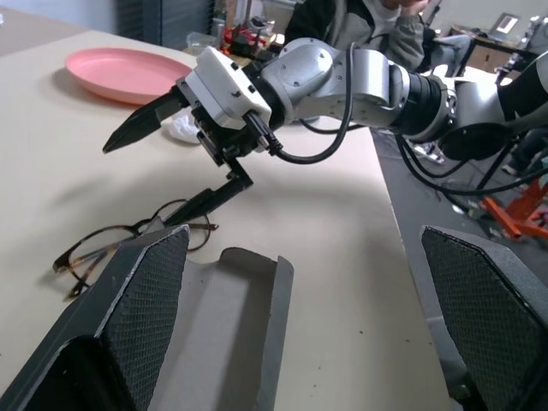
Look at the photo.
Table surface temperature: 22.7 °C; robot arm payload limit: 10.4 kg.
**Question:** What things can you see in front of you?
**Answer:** I can see a pink plate, a pair of glasses, an open grey case, a white and black robot arm, a table and a person in the background.

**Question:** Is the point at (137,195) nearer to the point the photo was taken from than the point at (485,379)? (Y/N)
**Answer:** N

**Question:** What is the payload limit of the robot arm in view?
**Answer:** The robot arm's payload limit is 10.4 kg.

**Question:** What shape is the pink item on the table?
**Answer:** It is round, like a shallow disc.

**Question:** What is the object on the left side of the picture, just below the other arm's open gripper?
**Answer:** It is a pair of eyeglasses.

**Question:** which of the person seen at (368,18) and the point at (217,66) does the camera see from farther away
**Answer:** The person seen at (368,18)

